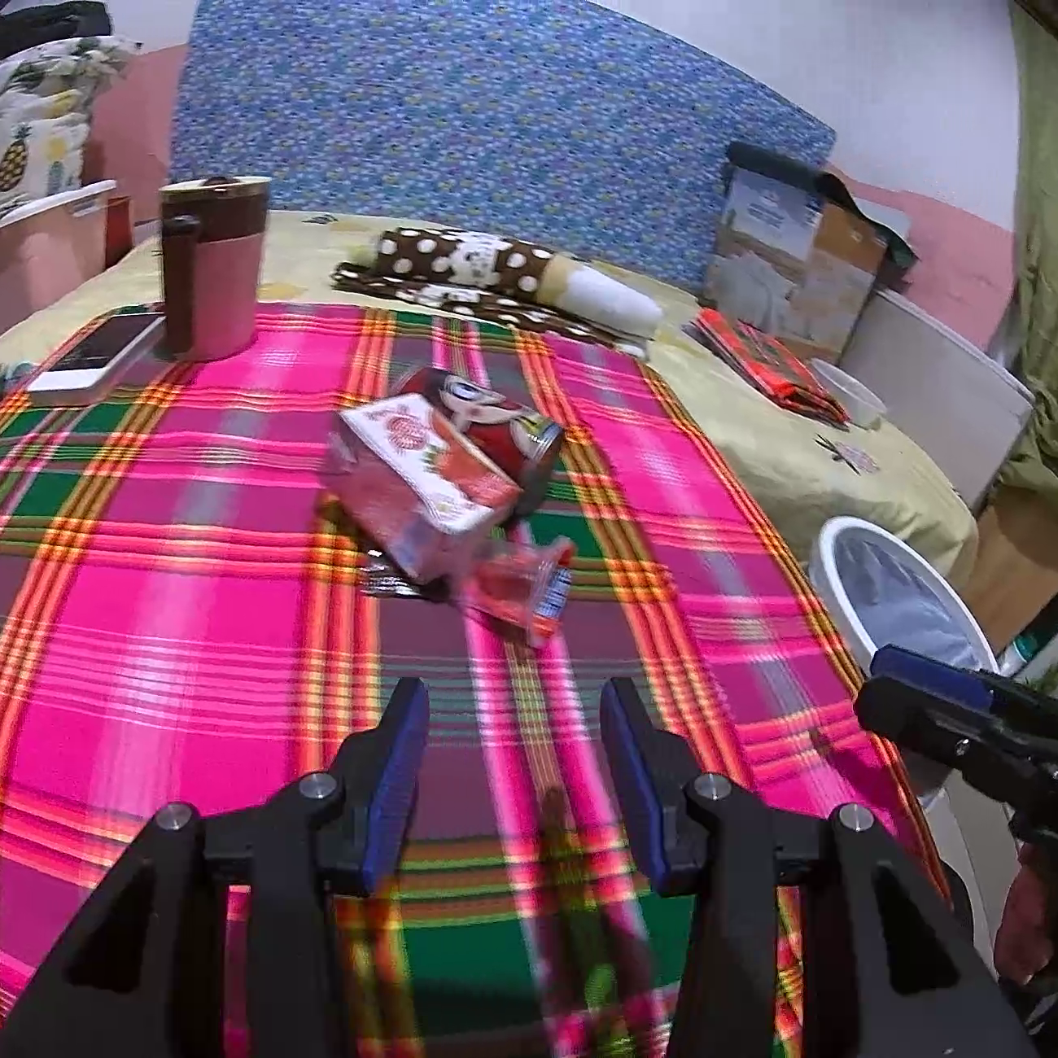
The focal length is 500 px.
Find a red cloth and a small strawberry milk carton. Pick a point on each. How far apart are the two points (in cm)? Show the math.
Red cloth: pixel (747, 351), depth ≈ 87.0 cm
Small strawberry milk carton: pixel (404, 472), depth ≈ 18.8 cm
Gap across the image ≈ 64.6 cm
Depth gap = 87.0 - 18.8 = 68.2 cm
Straight-line distance = √(gap across the image² + depth gap²) = √(64.6² + 68.2²) = 93.9 cm
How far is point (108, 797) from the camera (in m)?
0.108
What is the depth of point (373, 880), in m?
0.066
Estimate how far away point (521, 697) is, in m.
0.183
